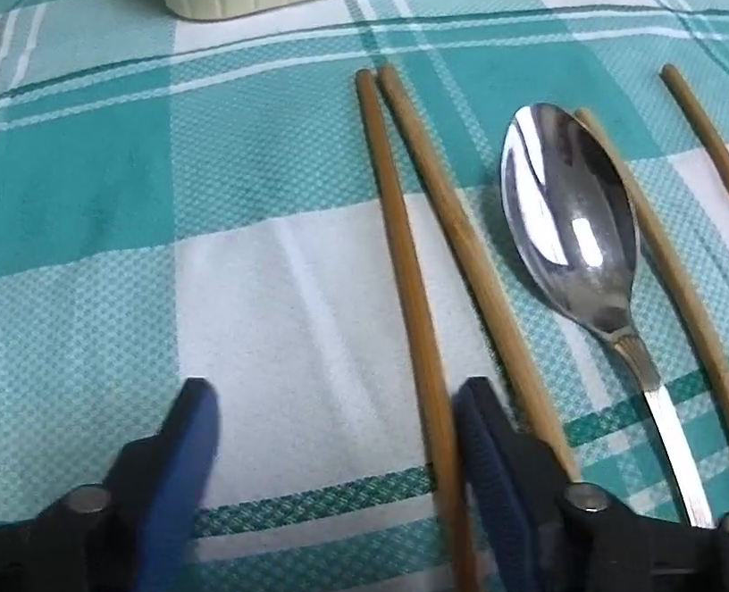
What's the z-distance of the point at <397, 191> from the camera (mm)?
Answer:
Its depth is about 153 mm.
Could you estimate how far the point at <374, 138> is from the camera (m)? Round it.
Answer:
Roughly 0.16 m from the viewpoint.
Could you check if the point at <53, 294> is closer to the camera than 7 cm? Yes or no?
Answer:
no
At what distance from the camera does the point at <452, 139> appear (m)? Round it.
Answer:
That's 0.17 m.
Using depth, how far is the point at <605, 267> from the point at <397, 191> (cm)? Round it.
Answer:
Close to 6 cm.
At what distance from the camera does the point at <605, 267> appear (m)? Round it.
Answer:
Its depth is about 0.13 m.
